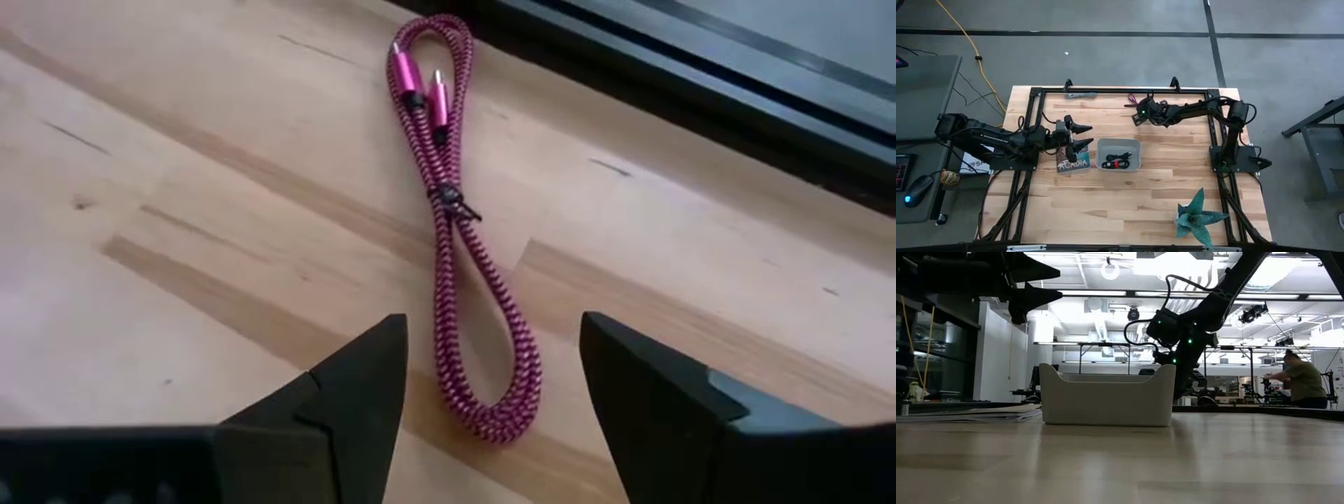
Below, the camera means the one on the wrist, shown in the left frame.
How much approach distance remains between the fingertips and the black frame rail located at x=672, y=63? about 3.4 in
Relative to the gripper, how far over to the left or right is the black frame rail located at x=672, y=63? right by 2.7 in
